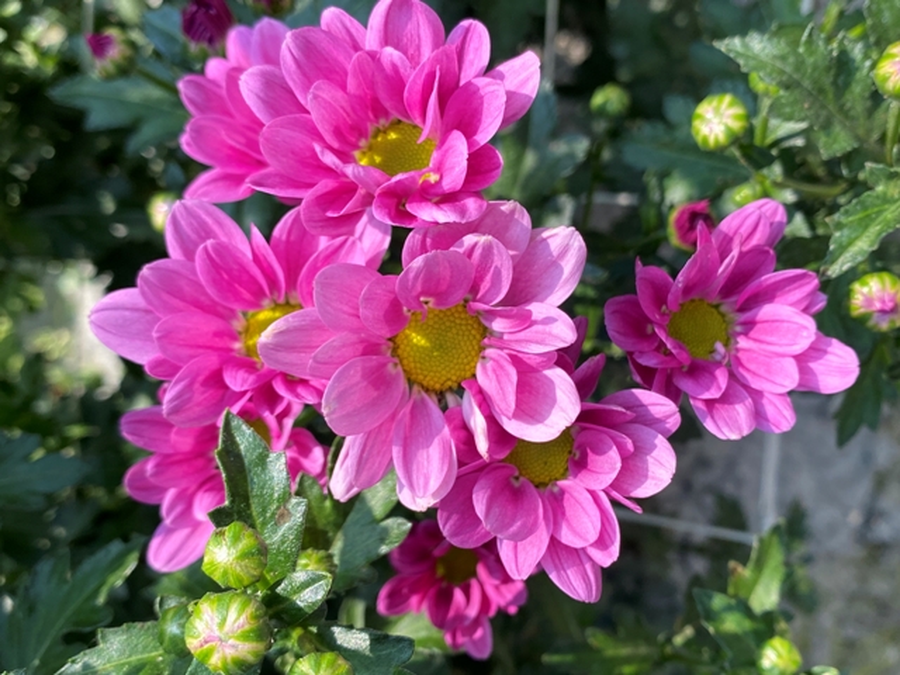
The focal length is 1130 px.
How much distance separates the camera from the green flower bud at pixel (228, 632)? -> Around 19.2 centimeters.
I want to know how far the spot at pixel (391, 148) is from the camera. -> Around 22.9 centimeters.
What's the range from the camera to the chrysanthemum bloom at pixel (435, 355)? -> Around 21.5 centimeters.
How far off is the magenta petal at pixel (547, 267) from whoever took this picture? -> Around 20.7 centimeters.
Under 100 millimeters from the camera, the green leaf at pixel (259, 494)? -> No.
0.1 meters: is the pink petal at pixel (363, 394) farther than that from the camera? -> Yes.
